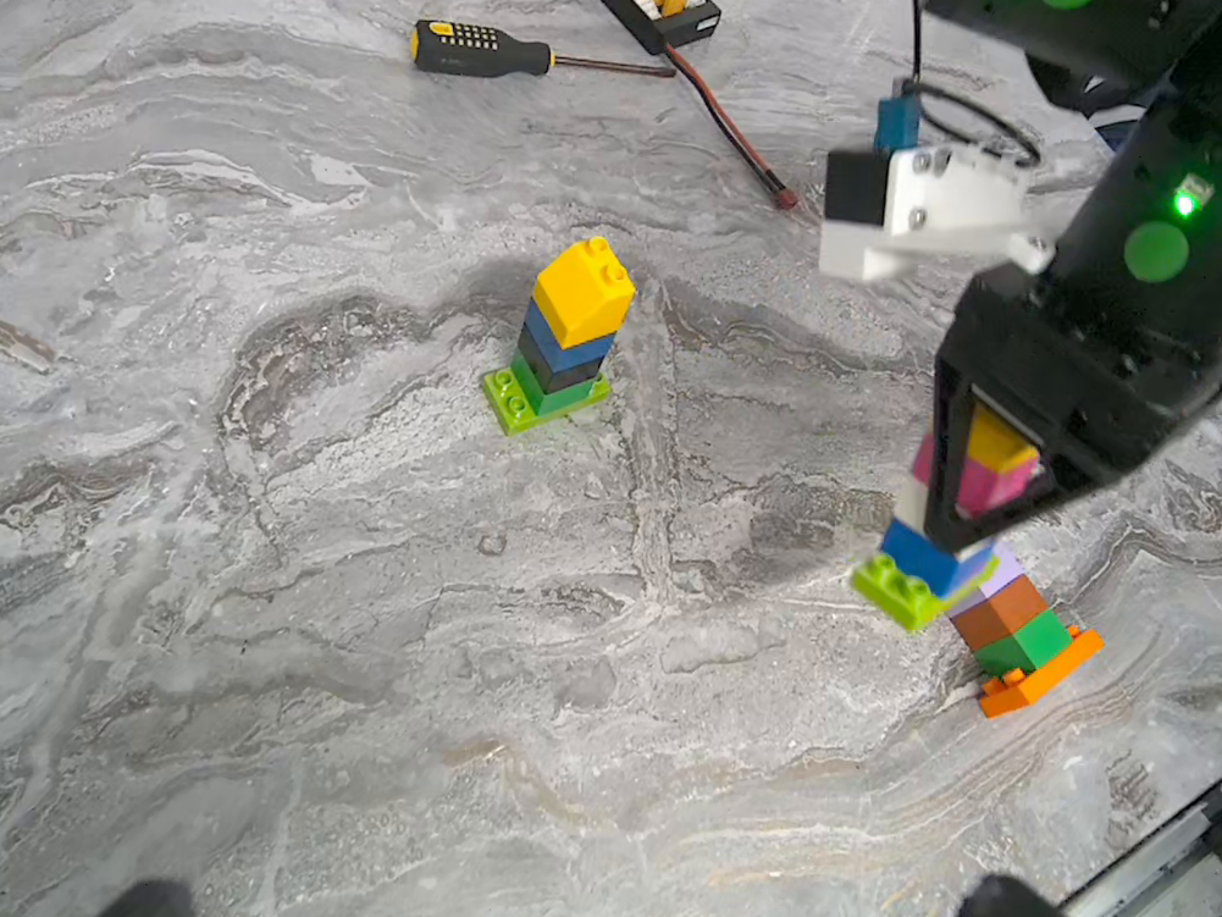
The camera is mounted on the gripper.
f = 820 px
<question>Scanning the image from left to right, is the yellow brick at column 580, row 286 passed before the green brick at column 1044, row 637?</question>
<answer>yes</answer>
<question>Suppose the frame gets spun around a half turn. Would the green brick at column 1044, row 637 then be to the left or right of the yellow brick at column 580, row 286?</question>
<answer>left</answer>
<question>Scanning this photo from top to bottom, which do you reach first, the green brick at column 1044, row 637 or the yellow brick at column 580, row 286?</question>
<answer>the yellow brick</answer>
